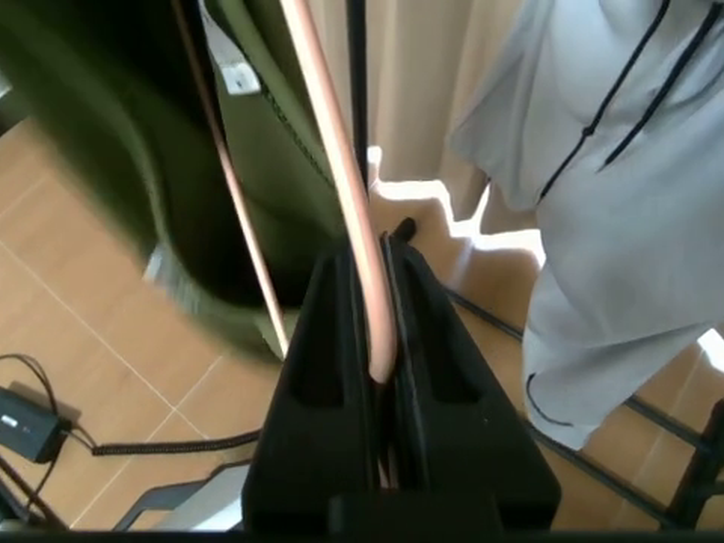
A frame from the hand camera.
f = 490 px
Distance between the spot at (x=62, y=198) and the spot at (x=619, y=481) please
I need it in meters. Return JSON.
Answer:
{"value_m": 1.50}
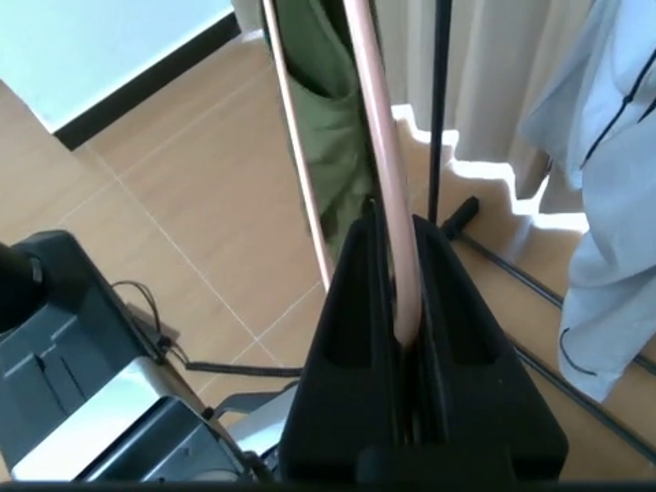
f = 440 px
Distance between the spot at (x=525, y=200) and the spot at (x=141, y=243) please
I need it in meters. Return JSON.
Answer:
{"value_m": 1.14}
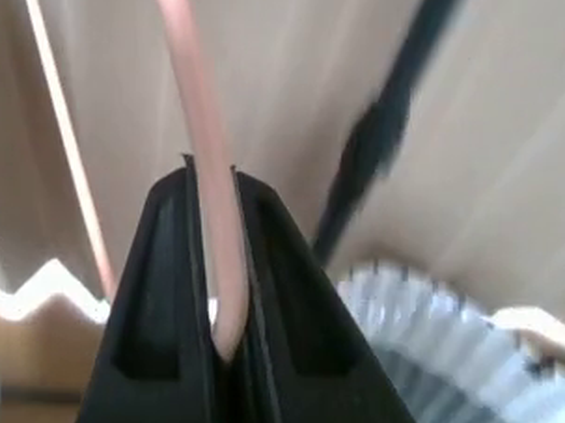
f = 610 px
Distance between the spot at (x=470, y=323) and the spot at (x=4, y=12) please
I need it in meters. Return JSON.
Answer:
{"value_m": 0.65}
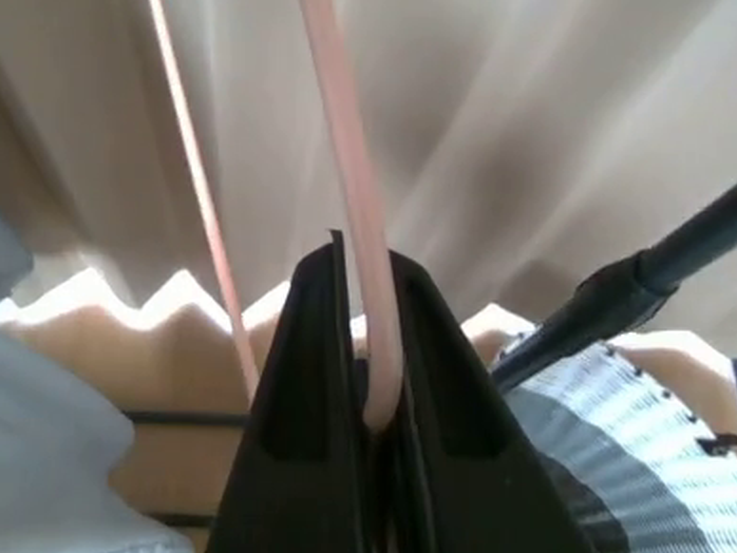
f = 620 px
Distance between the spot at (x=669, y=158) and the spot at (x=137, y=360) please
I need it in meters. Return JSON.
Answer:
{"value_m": 0.82}
